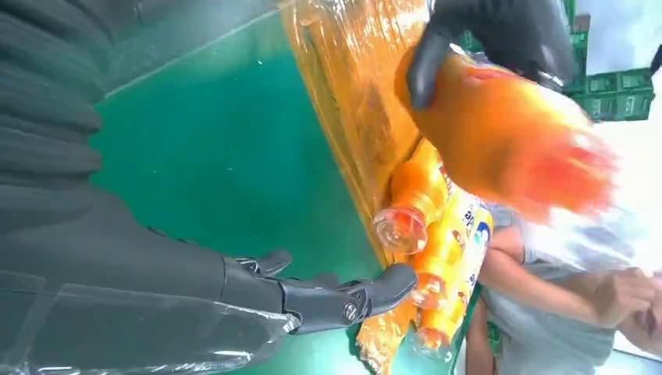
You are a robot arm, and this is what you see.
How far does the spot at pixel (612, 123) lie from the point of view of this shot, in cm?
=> 257.7 centimetres
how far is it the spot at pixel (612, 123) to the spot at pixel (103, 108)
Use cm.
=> 334.7 centimetres
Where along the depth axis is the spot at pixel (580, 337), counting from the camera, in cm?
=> 72.9 centimetres
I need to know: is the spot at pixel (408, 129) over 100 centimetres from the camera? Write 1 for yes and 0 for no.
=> 0
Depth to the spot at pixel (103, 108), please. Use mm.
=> 187 millimetres
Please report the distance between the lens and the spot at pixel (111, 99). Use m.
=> 0.189 metres
